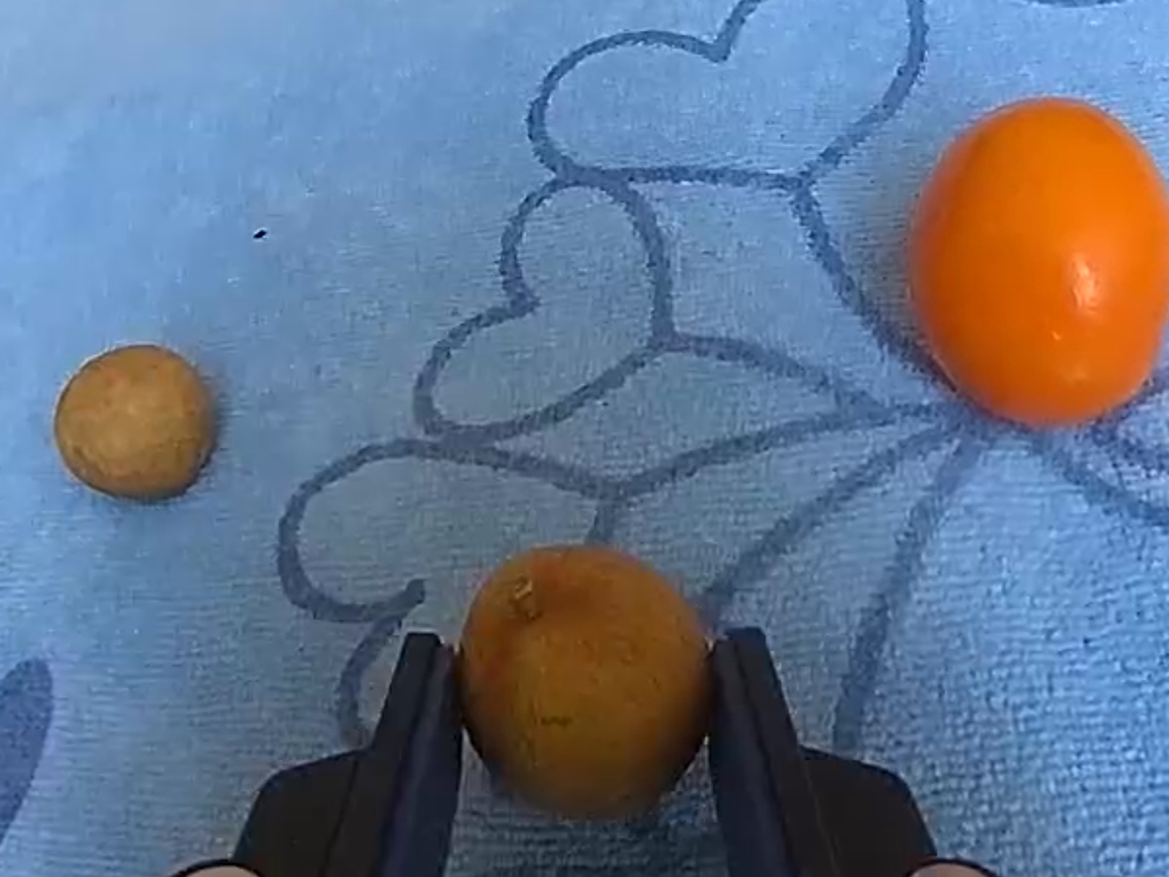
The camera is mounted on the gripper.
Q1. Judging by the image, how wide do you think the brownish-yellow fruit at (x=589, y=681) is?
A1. 0.024 m

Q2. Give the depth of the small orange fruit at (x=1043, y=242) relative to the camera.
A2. 0.134 m

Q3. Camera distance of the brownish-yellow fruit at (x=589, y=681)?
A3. 0.109 m

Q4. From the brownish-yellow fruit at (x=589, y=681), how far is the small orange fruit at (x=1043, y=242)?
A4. 0.074 m

